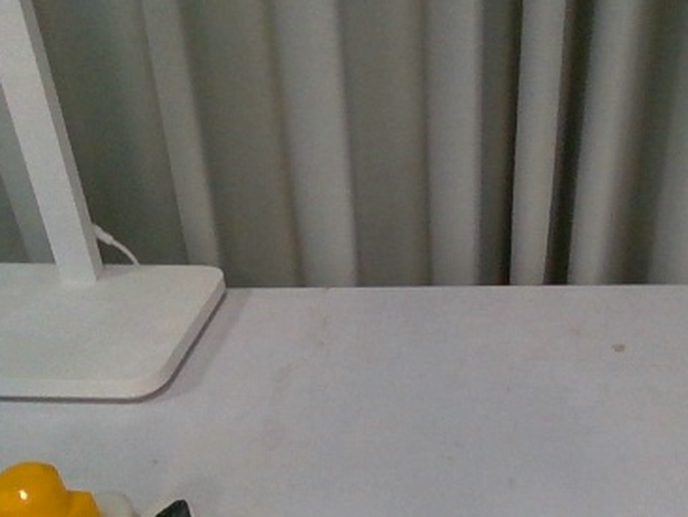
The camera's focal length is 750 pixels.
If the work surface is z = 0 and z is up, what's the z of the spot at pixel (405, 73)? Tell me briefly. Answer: It's 140 millimetres up.
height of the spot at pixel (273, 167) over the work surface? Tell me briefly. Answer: Its height is 71 millimetres.
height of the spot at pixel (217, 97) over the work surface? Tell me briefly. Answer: It's 126 millimetres up.
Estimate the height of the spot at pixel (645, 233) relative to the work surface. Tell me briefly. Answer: It's 24 millimetres up.
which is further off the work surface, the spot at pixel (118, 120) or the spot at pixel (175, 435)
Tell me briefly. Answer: It's the spot at pixel (118, 120).
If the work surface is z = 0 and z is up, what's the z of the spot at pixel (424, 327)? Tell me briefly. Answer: It's 0 millimetres up.
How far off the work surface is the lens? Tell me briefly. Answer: The camera is at 251 millimetres.
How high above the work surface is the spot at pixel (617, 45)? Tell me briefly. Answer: Its height is 165 millimetres.
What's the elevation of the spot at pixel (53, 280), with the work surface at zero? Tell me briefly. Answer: Its height is 19 millimetres.
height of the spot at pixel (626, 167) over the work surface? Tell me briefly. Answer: It's 77 millimetres up.
